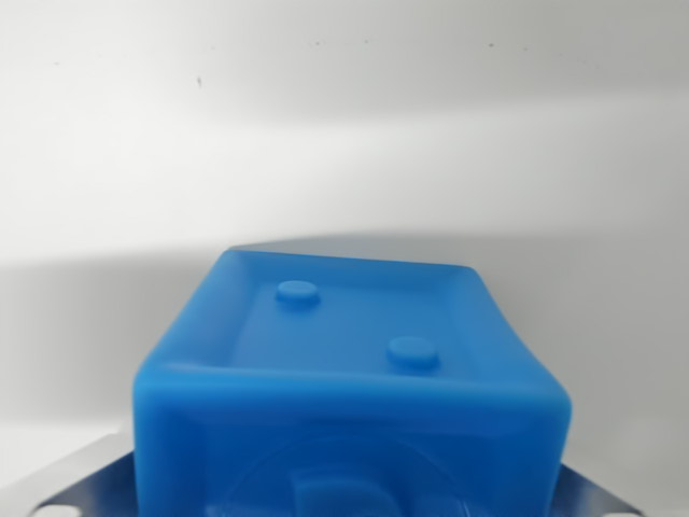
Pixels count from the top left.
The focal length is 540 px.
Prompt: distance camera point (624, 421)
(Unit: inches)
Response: 4.9 inches

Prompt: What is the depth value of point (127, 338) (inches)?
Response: 4.7 inches

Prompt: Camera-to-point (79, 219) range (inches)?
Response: 4.4 inches

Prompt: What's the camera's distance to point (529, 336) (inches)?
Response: 4.6 inches

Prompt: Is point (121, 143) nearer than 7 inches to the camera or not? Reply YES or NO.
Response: YES

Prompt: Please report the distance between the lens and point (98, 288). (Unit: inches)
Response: 4.5 inches

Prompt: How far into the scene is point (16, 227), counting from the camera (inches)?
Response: 4.4 inches

